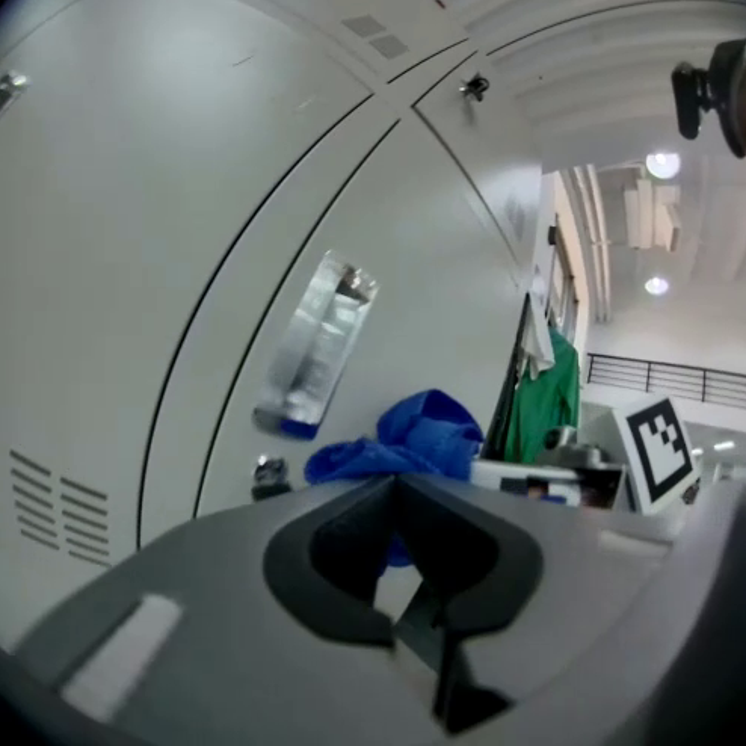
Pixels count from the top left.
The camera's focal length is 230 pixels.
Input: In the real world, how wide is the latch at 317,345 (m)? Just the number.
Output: 0.041
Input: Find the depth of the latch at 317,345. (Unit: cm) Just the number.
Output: 13.1
